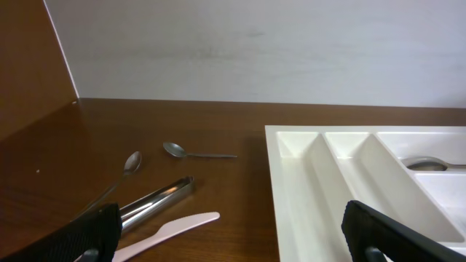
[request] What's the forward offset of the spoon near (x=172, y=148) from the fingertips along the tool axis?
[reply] Approximately 295mm
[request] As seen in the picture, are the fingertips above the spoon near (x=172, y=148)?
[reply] No
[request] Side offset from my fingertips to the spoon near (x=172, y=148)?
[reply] Left 110mm
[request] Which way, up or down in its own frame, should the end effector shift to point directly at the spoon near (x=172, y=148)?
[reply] Down
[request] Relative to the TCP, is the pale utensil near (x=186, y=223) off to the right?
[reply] No
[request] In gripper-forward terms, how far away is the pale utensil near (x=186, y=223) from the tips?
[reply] Approximately 144mm
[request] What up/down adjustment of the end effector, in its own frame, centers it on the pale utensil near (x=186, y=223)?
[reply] Down 161mm
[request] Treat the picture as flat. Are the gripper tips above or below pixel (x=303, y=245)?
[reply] Above
